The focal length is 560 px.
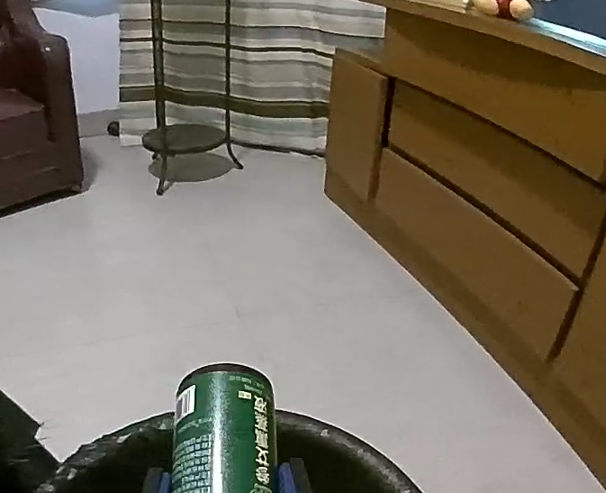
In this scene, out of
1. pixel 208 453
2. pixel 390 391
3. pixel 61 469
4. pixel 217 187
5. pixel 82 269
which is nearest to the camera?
pixel 208 453

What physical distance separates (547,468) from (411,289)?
57.7 cm

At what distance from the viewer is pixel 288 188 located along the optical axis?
5.919 ft

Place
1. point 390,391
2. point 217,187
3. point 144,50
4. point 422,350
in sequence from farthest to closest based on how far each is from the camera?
point 144,50 > point 217,187 > point 422,350 > point 390,391

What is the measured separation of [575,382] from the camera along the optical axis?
0.899 metres

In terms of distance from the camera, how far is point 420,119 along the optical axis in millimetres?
1232

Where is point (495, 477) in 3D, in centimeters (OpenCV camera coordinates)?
(34.4, 37.8, 85.4)

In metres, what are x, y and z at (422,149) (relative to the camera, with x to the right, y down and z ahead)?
(0.277, -0.229, 1.248)

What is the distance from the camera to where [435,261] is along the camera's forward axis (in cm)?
128.1

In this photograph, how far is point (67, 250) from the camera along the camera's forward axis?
1.417 metres

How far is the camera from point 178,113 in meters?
2.001

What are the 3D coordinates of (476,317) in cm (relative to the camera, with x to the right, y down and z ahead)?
(38.2, 14.3, 116.4)

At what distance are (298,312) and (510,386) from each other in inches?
19.36

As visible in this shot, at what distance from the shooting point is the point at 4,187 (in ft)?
4.993

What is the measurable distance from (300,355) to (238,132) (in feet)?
3.760

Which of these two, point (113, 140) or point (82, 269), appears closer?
point (82, 269)

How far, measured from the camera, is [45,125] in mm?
1537

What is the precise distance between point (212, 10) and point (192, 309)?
1.140 metres

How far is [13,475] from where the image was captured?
0.908ft

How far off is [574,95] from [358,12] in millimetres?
1137

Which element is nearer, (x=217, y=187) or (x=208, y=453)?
(x=208, y=453)

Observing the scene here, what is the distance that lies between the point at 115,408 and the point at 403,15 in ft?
3.324
